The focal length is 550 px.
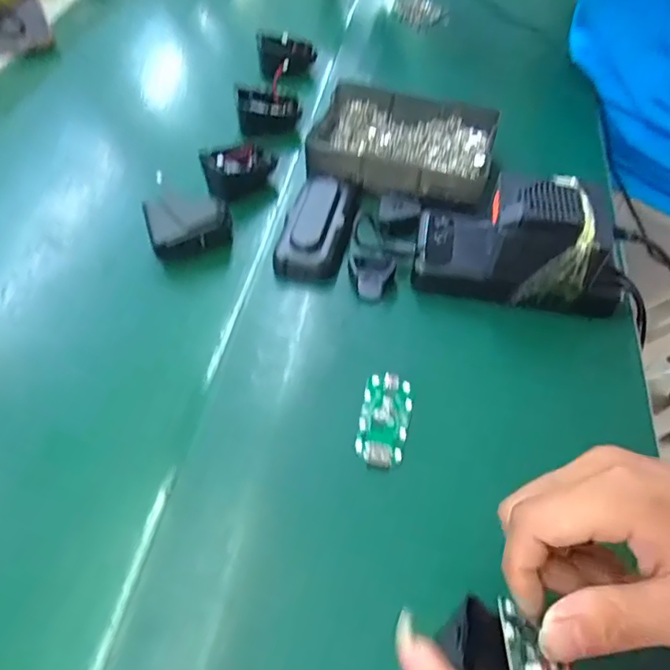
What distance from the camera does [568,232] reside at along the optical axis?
0.360 metres

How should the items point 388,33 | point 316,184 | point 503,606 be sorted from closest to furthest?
1. point 503,606
2. point 316,184
3. point 388,33

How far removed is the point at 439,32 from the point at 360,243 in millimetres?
450

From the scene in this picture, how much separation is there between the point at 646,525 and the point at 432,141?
0.409 meters

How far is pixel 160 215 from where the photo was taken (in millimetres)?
439

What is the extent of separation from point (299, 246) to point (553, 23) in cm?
44.7

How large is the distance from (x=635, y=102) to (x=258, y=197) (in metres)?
0.427

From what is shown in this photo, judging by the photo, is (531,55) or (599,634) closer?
(599,634)

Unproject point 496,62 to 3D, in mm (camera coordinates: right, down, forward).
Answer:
(201, -340, 684)

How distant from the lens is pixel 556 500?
22.3cm

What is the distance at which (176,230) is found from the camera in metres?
0.433

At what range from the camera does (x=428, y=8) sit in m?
0.712

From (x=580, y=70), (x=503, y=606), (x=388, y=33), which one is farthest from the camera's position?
(x=388, y=33)

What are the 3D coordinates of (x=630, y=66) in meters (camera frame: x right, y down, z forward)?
(0.317, -0.288, 0.587)

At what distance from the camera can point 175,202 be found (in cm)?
45.0

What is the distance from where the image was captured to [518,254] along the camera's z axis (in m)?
0.381

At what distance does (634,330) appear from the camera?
1.364ft

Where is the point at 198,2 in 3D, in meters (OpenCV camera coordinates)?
(-0.292, -0.709, 1.168)

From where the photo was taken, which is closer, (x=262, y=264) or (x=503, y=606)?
(x=503, y=606)

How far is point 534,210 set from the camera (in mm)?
365

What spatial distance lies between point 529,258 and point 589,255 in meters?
0.038

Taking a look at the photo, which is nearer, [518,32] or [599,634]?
[599,634]

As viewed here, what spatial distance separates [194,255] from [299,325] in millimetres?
120
